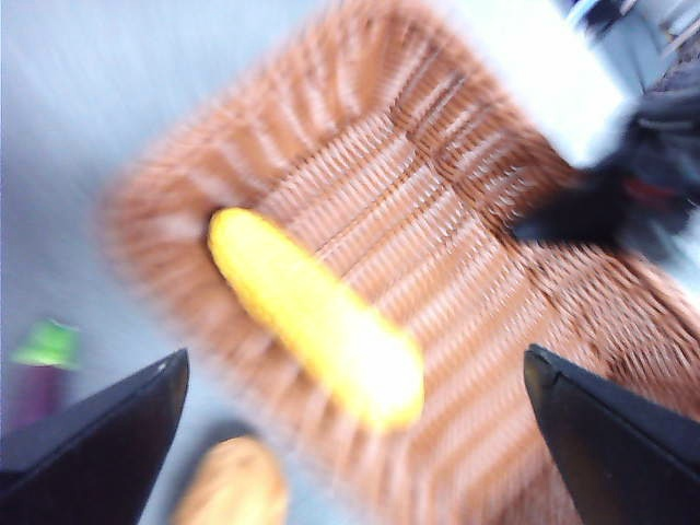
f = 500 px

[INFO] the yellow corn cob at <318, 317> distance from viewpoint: 28.2 centimetres
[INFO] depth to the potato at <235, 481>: 27.9 centimetres
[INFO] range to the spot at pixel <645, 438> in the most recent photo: 8.4 centimetres
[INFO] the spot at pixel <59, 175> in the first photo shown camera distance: 34.6 centimetres
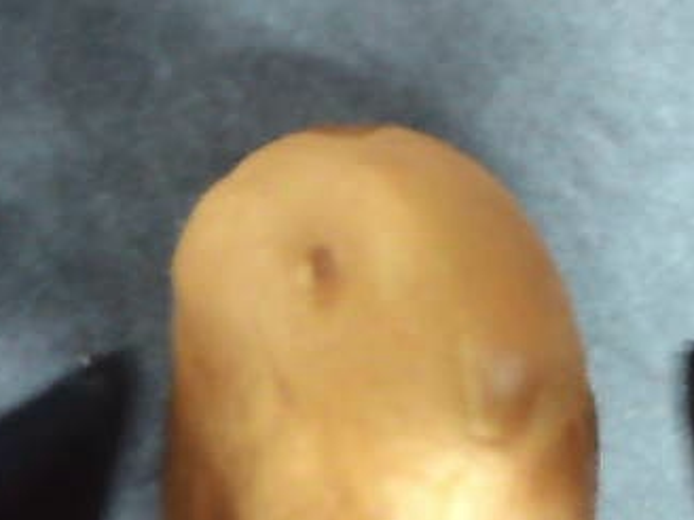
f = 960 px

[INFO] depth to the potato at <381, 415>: 10.8 centimetres
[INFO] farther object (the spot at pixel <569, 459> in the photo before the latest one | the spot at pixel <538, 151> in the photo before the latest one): The spot at pixel <538, 151> in the photo before the latest one
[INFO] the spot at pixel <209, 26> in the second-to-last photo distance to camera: 42.7 centimetres
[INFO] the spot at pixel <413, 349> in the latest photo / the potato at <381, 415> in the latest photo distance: 0.8 centimetres
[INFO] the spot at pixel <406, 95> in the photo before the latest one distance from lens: 33.9 centimetres
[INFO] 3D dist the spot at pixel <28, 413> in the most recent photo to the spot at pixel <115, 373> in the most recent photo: 1.5 centimetres
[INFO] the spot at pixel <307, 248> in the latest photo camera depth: 11.3 centimetres
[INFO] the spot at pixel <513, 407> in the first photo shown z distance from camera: 33.3 centimetres
